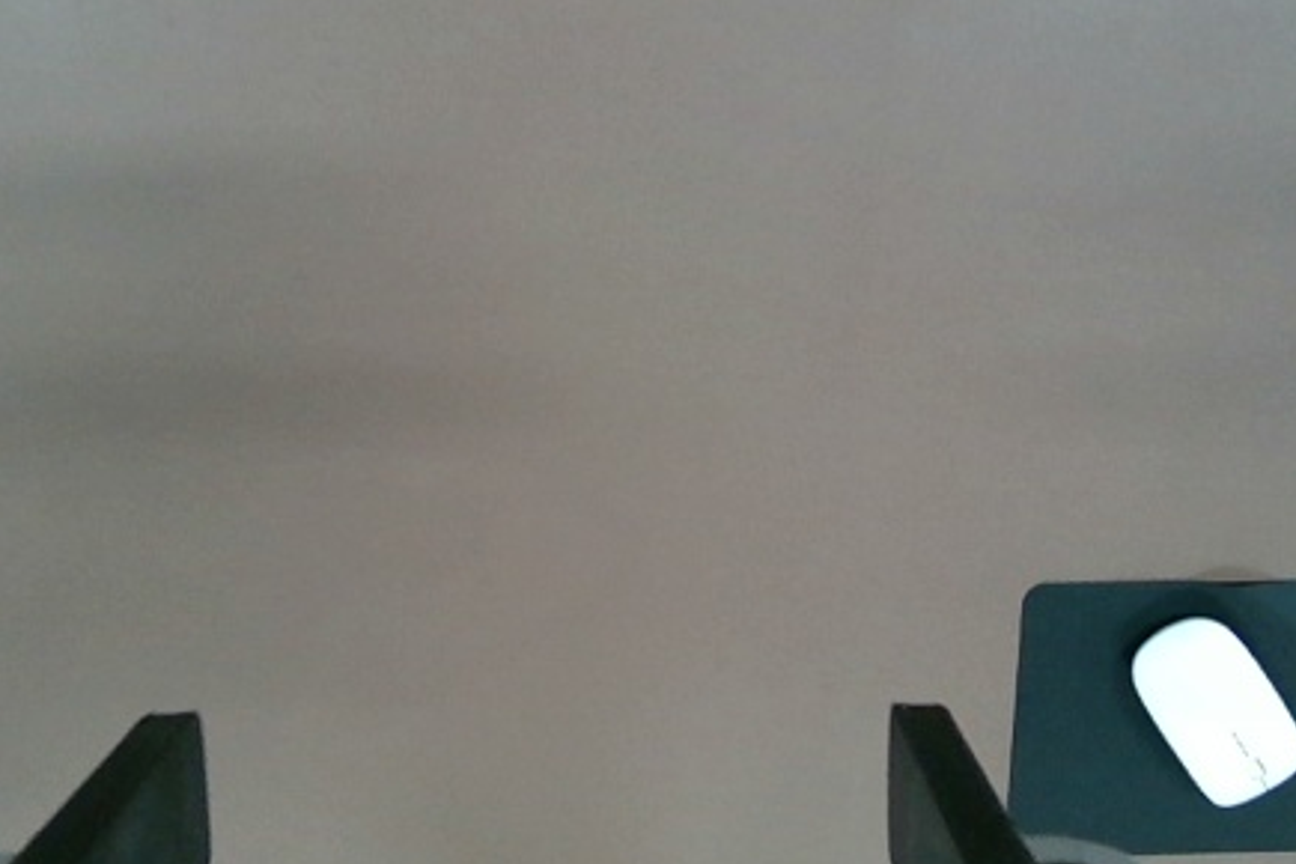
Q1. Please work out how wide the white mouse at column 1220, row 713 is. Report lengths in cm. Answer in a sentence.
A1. The estimated width of the white mouse at column 1220, row 713 is 5.8 cm.

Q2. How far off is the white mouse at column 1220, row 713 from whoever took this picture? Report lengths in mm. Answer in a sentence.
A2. The range from the camera to the white mouse at column 1220, row 713 is 564 mm.

